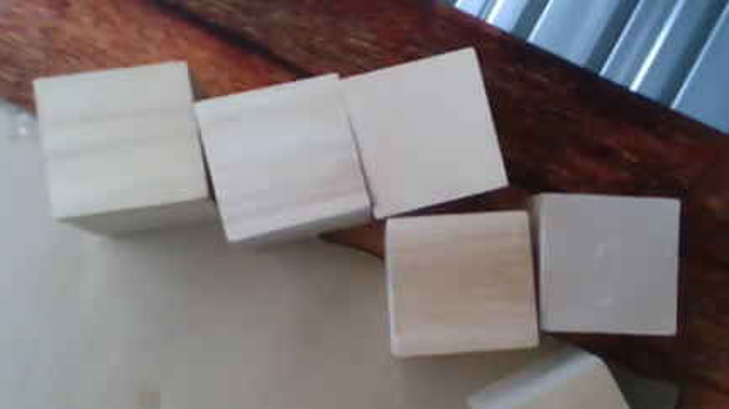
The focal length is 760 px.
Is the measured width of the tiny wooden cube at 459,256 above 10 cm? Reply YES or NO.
NO
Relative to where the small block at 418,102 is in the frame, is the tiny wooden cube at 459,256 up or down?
down
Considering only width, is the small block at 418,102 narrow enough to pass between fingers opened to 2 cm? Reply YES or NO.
NO
